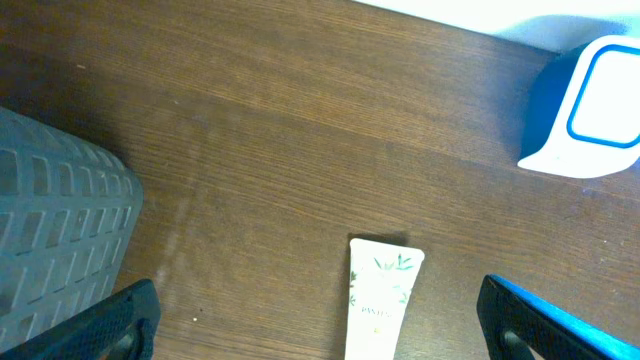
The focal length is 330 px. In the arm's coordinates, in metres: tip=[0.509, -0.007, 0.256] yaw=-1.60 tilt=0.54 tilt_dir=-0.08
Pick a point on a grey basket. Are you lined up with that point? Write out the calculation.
Grey basket: at (70, 189)
Spot straight below the gripper: (312, 231)
Offset right in the picture ~ -0.163 m
Offset up in the picture ~ 0.036 m
Picture right, in the arm's axes = (cos(yaw), sin(yaw)) = (cos(-1.60), sin(-1.60)) = (-0.029, -1.000)
Picture up, in the arm's axes = (-sin(yaw), cos(yaw)) = (1.000, -0.029)
Move = offset right * picture right + offset up * picture up = -0.163 * (-0.029, -1.000) + 0.036 * (1.000, -0.029) = (0.041, 0.162) m
Goal = tip + move = (0.509, -0.007) + (0.041, 0.162) = (0.550, 0.155) m
Distance to move = sqrt(0.041**2 + 0.162**2) = 0.167 m
Lined up (within 0.02 m)? 0.167 >= 0.02, so no
